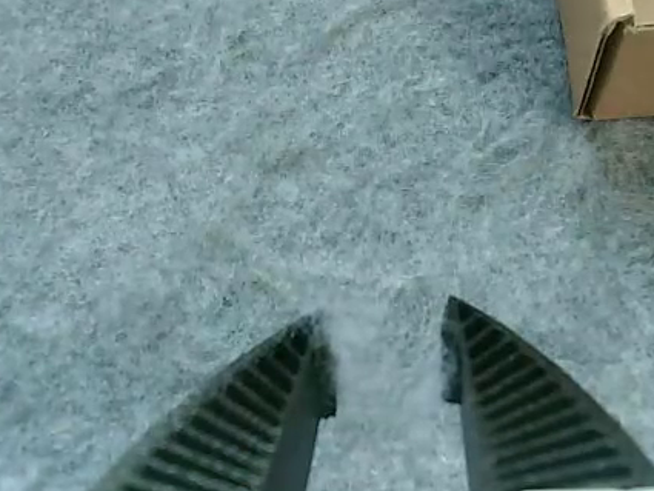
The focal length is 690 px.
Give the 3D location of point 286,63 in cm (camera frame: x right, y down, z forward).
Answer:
(-1.1, -5.1, 19.3)

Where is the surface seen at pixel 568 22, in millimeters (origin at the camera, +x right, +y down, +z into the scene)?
(62, -57, 173)

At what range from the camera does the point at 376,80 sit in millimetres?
187

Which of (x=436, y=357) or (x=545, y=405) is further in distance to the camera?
(x=436, y=357)

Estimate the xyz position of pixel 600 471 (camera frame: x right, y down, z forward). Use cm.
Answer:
(3.4, 2.8, 8.5)

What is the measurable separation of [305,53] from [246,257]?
6.1 centimetres

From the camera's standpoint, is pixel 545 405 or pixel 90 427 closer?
pixel 545 405

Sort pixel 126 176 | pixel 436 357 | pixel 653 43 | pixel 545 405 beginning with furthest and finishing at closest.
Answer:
1. pixel 126 176
2. pixel 436 357
3. pixel 653 43
4. pixel 545 405

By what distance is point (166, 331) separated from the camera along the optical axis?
0.172m

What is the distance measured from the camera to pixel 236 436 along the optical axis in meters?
0.099

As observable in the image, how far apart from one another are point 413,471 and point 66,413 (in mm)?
82

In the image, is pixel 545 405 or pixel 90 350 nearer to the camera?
pixel 545 405

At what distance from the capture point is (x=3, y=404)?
0.173 m

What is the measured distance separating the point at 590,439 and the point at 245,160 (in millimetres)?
119

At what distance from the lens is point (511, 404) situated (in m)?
0.100

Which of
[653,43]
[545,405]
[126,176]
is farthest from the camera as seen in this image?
[126,176]

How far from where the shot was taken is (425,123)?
18.0 cm

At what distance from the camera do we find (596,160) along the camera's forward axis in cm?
16.9

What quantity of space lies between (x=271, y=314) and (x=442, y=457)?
5.1cm

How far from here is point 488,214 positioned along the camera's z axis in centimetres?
16.9

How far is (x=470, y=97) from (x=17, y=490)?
14.4 centimetres

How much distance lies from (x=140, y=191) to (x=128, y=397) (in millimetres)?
53

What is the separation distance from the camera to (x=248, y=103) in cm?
19.0
